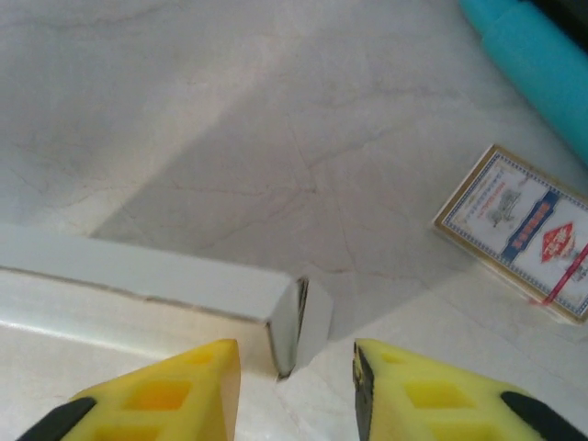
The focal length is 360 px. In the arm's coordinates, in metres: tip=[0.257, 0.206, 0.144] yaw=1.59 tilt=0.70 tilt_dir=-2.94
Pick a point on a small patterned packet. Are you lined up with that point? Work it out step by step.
Small patterned packet: pixel (524, 234)
Spot straight below the gripper: (326, 327)
Error right in the image ≈ 0.108 m
Error up in the image ≈ 0.049 m
Image right, in the arm's axes = (cos(yaw), sin(yaw)) = (cos(1.59), sin(1.59)) = (-0.019, 1.000)
Image up, in the arm's axes = (-sin(yaw), cos(yaw)) = (-1.000, -0.019)
Move = error right * image right + error up * image up = 0.108 * (-0.019, 1.000) + 0.049 * (-1.000, -0.019) = (-0.051, 0.107) m
New position = tip + move = (0.257, 0.206) + (-0.051, 0.107) = (0.206, 0.313) m
Distance to move = sqrt((-0.051)^2 + 0.107^2) = 0.119 m
Lined up (within 0.02 m)? 0.119 >= 0.02, so no
